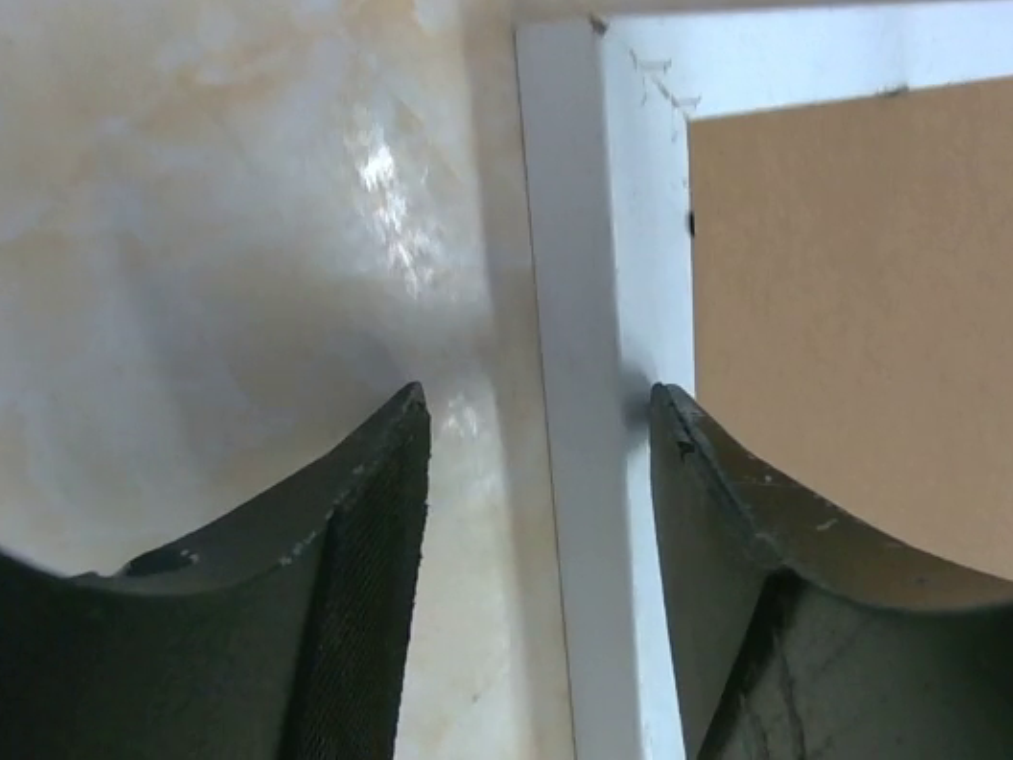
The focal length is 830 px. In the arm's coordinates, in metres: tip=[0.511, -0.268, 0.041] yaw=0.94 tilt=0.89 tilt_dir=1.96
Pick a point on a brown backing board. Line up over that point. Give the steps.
Brown backing board: at (981, 246)
Where the gripper would land: (499, 390)
Error right in the image ≈ 0.128 m
Error up in the image ≈ 0.024 m
Image right, in the arm's axes = (cos(yaw), sin(yaw)) = (cos(0.94), sin(0.94)) = (0.590, 0.808)
Image up, in the arm's axes = (-sin(yaw), cos(yaw)) = (-0.808, 0.590)
Move = error right · image right + error up · image up = 0.128 · (0.590, 0.808) + 0.024 · (-0.808, 0.590) = (0.056, 0.118) m
Goal = tip + move = (0.511, -0.268) + (0.056, 0.118) = (0.567, -0.150) m
Length of the move = √(0.056² + 0.118²) = 0.131 m
Lined up before the move (within 0.02 m)? 0.131 ≥ 0.02, so no
